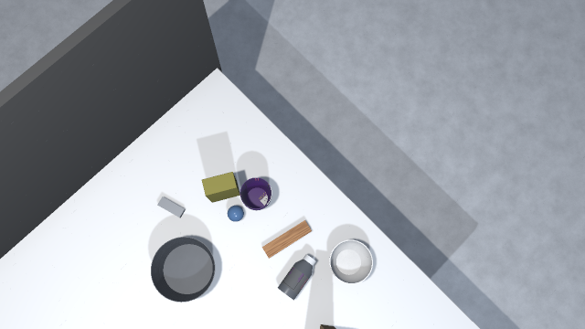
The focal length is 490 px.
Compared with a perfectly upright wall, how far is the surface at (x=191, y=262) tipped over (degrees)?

90°

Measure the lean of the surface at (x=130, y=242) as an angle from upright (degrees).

90°

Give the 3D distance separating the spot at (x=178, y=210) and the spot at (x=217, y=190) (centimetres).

15.3 centimetres

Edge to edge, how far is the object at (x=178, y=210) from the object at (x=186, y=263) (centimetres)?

5.9 centimetres

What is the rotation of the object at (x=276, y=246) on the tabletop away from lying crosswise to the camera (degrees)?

32°

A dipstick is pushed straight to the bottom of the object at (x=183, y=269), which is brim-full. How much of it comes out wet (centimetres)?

6.6 centimetres

